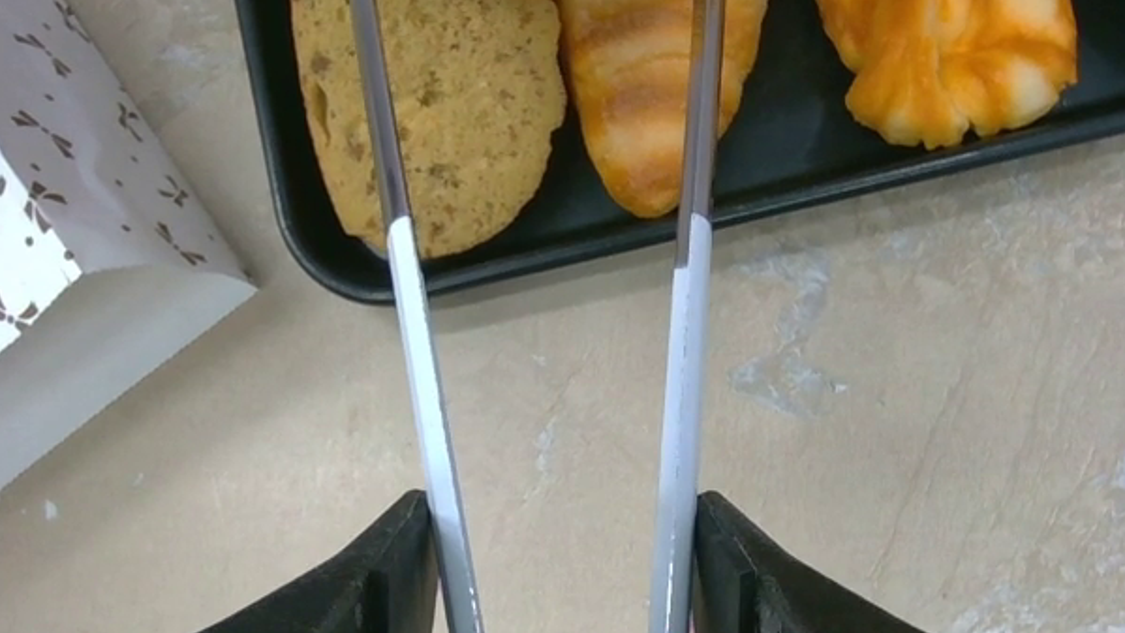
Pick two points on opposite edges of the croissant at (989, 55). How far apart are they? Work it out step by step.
Actual size: about 6.8 cm
Endpoints: (840, 55), (1077, 55)
Size in the image = 1077 - 840 = 237 px
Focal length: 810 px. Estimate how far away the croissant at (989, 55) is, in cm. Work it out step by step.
Depth = focal length * actual size / size in the image = 810 * 6.8 / 237 = 23.2 cm
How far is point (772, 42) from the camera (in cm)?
26.7
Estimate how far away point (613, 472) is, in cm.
27.5
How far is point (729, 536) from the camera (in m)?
0.12
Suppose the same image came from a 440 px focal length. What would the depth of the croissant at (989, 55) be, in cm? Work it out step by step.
Depth = focal length * actual size / size in the image = 440 * 6.8 / 237 = 12.6 cm
